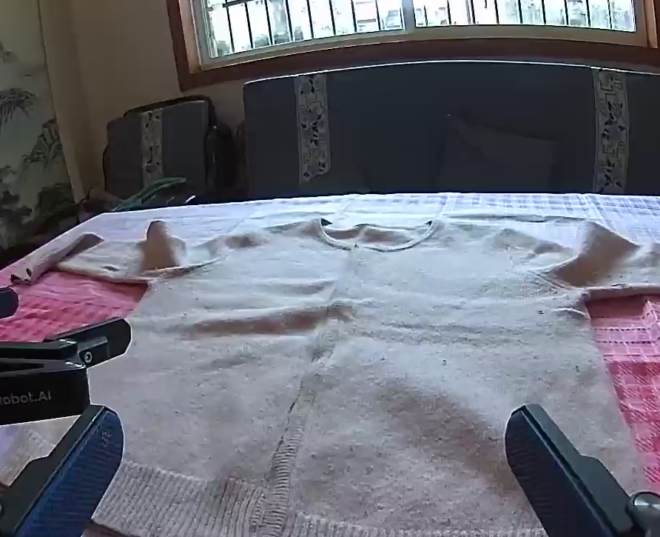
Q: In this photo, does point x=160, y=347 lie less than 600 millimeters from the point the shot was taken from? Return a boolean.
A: True
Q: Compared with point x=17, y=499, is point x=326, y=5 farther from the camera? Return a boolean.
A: True
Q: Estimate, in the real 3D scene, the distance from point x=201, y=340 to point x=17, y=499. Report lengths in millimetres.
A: 354 millimeters
